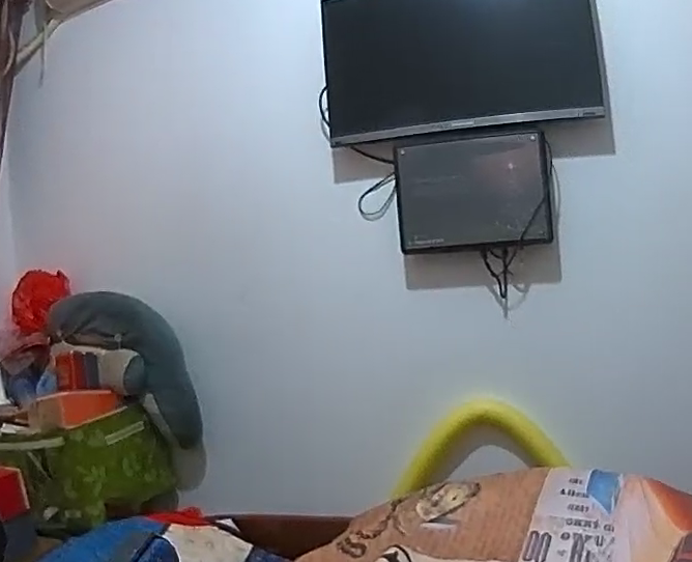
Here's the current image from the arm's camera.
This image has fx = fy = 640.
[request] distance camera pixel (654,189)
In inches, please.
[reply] 59.2 inches
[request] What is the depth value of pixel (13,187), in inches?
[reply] 87.4 inches
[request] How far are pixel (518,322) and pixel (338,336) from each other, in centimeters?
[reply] 50.3 centimeters
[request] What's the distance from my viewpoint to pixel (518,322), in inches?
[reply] 64.5 inches
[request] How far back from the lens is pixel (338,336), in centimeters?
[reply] 180.4 centimeters
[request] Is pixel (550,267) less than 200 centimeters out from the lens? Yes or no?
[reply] Yes
